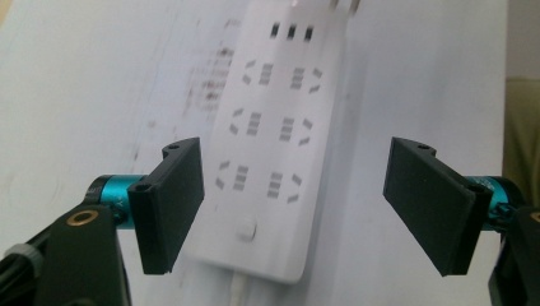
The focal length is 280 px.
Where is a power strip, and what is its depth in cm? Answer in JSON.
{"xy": [268, 137], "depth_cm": 20.2}
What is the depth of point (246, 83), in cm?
21.6
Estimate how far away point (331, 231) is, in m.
0.206
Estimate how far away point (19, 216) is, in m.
0.241
